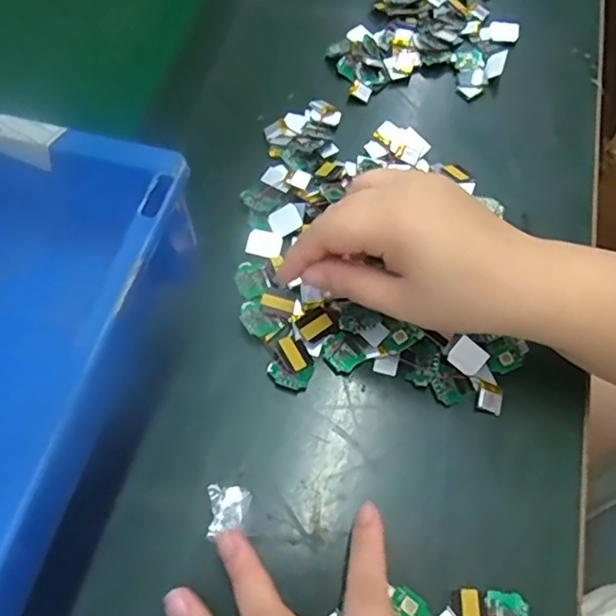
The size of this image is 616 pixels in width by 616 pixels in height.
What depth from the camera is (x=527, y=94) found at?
45.9 centimetres

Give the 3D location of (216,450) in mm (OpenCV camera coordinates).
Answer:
(-51, 80, 327)

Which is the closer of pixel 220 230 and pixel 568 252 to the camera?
pixel 568 252

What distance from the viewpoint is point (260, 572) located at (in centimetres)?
28.1

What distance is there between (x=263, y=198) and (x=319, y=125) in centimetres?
7.5

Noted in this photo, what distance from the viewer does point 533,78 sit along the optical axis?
1.518 ft

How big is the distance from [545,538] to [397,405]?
104 mm

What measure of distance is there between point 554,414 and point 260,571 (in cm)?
18.8

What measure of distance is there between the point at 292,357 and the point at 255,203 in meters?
0.11

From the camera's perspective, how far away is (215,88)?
450mm

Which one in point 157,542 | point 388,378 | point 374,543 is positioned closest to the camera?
point 374,543

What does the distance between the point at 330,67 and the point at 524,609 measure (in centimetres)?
39.4

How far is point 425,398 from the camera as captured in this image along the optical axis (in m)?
0.34

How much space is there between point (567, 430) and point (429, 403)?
0.08 meters

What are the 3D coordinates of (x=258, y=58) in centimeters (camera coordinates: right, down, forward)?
(-4.0, -20.2, 47.2)

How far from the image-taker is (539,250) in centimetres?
28.9

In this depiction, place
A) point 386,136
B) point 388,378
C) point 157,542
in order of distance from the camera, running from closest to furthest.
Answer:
point 157,542
point 388,378
point 386,136

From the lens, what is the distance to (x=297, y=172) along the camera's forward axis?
404 millimetres

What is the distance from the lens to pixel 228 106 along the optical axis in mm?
443

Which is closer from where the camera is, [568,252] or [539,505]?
[568,252]

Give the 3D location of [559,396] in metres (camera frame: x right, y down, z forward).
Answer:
(0.148, 0.052, 0.344)

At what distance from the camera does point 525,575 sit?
12.06 inches

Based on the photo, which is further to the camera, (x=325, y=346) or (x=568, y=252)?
(x=325, y=346)
